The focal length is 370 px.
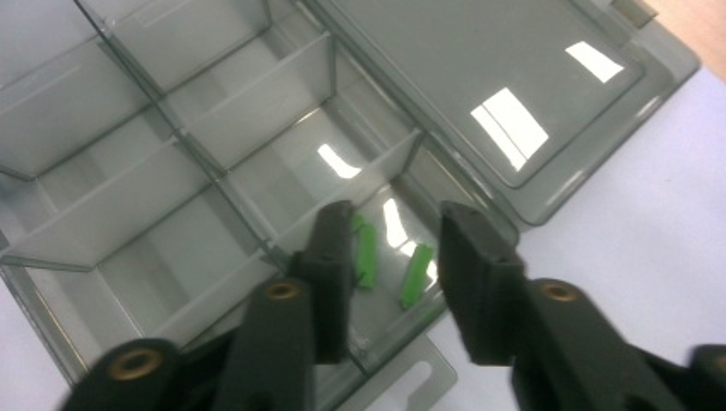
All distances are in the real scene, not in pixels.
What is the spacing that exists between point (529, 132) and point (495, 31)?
54 mm

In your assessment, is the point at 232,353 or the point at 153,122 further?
the point at 153,122

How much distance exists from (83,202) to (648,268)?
213mm

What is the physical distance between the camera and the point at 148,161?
118mm

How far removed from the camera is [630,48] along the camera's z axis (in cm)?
17.5

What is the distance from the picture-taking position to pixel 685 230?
0.528ft

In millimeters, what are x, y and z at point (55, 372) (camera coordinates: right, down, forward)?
(-115, 62, 138)

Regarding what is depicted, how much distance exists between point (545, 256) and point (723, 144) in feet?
0.339

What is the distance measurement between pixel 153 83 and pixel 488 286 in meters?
0.154

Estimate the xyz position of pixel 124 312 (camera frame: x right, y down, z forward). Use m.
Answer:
(-0.093, 0.041, 0.144)

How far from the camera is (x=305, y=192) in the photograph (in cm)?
15.7

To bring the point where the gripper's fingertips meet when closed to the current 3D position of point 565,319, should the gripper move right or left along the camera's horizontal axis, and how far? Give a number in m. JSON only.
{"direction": "right", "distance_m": 0.024}

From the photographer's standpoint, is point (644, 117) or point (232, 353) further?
point (644, 117)

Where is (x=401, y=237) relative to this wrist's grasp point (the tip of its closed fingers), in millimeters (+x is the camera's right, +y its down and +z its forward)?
(8, 4, 42)

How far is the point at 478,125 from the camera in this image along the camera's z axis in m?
0.166

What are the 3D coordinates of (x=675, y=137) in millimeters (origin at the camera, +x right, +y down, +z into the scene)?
(145, -32, 170)

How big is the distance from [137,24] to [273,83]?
2.11 inches

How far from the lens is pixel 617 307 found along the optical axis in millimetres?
152

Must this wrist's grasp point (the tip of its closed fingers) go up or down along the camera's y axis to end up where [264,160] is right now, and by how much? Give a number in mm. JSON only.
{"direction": "up", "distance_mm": 28}

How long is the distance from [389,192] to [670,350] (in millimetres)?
131

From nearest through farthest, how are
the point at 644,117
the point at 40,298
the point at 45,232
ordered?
1. the point at 45,232
2. the point at 40,298
3. the point at 644,117

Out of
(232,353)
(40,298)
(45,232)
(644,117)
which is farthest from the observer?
(644,117)

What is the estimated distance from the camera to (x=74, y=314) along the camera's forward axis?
0.470ft

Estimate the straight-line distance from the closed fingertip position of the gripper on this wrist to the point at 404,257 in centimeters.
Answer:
4.3

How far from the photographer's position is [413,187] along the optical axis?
0.159m

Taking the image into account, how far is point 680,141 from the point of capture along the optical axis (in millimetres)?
170

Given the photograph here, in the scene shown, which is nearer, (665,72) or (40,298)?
(40,298)
